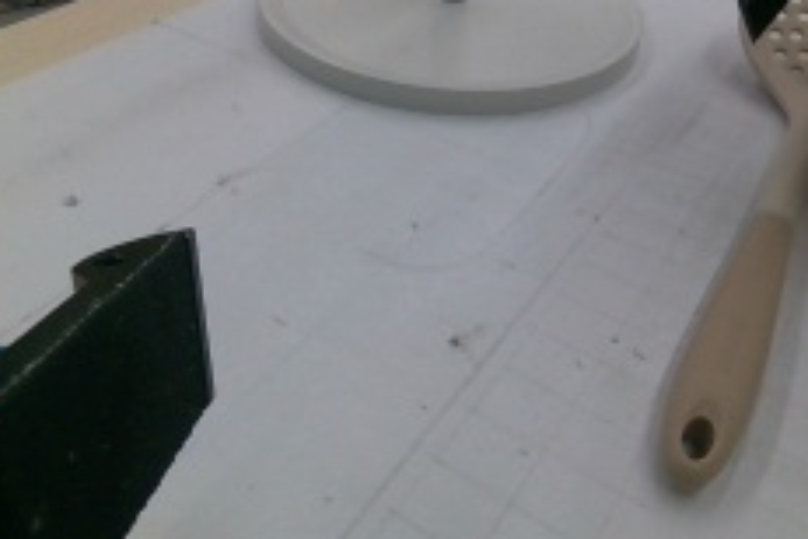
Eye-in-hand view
The physical width of the handle @ (729, 341) comes out to 0.024 m.
From the lens, the handle @ (729, 341) is about 0.234 m away.
